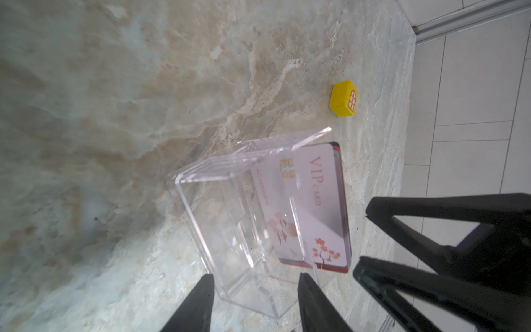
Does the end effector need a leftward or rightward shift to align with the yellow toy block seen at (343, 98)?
right
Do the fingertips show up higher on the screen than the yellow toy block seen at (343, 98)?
no
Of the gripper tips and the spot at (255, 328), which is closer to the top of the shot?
the gripper tips
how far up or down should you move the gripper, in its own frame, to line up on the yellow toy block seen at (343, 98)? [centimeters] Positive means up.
6.6
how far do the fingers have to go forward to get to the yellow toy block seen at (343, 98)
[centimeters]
17.2
